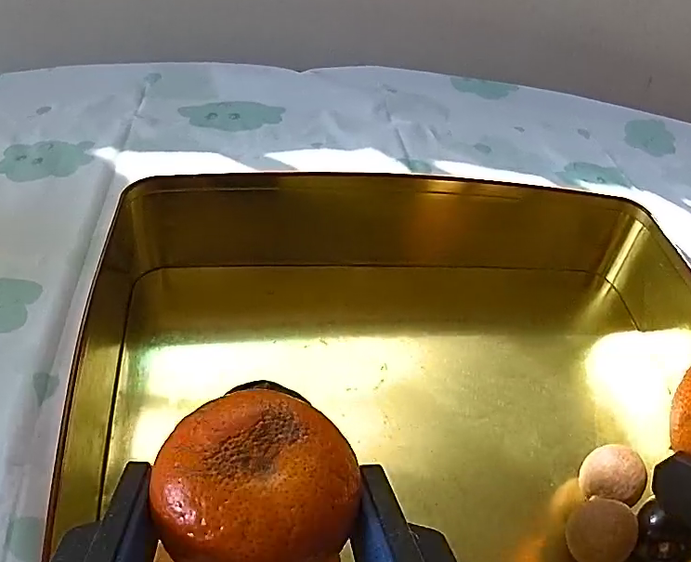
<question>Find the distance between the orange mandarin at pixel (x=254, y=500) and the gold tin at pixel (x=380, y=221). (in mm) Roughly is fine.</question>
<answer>roughly 167 millimetres</answer>
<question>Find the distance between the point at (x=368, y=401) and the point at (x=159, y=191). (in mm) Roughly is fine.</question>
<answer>roughly 113 millimetres</answer>
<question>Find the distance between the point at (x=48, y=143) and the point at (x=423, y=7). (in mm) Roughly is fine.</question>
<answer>roughly 379 millimetres</answer>
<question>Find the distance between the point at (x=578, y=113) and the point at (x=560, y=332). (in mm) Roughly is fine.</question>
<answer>roughly 266 millimetres</answer>
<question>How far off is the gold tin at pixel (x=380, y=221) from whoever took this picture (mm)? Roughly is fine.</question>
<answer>roughly 245 millimetres</answer>
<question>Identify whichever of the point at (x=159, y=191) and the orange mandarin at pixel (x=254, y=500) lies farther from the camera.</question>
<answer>the point at (x=159, y=191)</answer>
